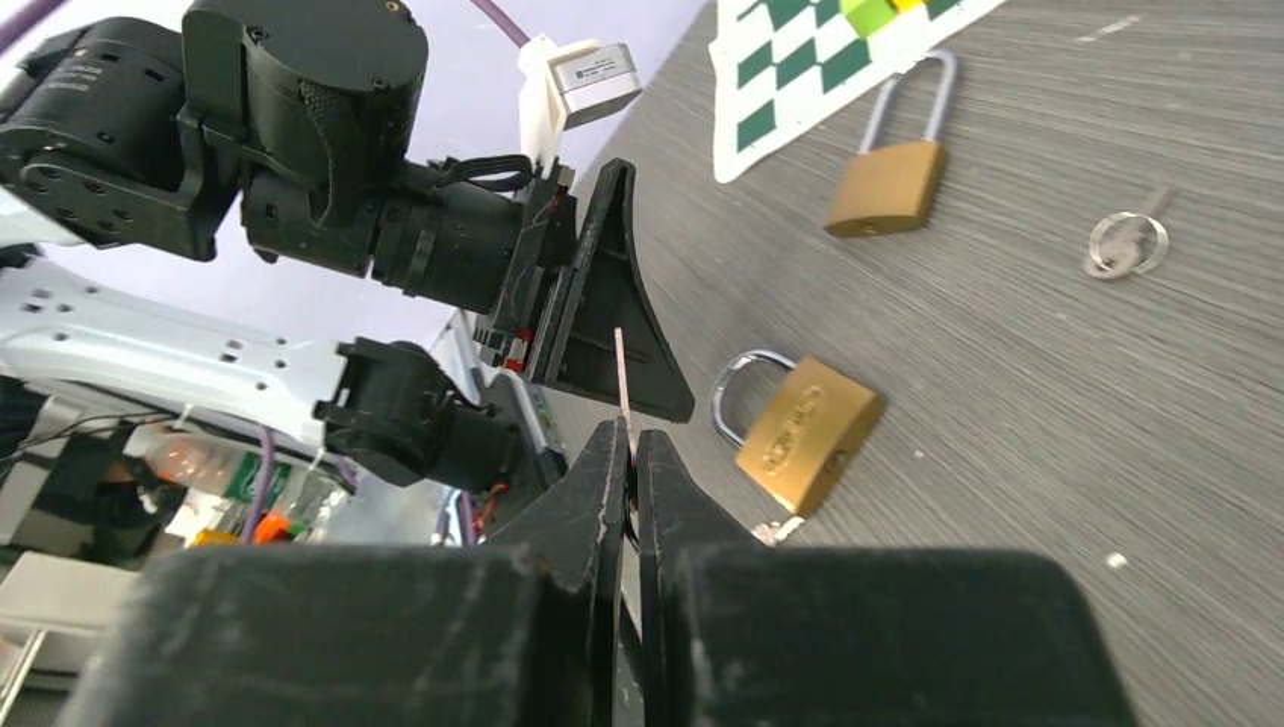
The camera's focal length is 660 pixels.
Determine whether the brass padlock located at (800, 446) is wider than 3.2 centimetres. Write 1 for yes and 0 for no.
1
Distance between the small silver key located at (1121, 246) and the brass padlock located at (800, 446) please
(Unit: cm) Number only.
15.0
how far away is the shackle located at (938, 53) from the camera in this shot
(Unit: cm) Number only.
36.5
